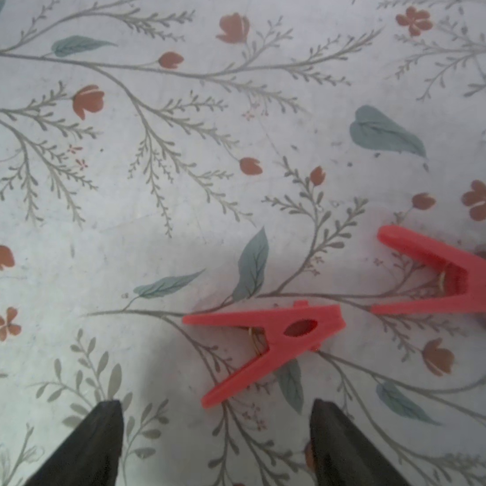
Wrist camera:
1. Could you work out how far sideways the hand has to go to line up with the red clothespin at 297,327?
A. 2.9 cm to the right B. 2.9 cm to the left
A. 2.9 cm to the right
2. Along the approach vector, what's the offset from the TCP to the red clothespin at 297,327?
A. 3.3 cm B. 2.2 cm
B. 2.2 cm
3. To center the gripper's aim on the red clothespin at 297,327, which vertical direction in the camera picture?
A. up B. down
A. up
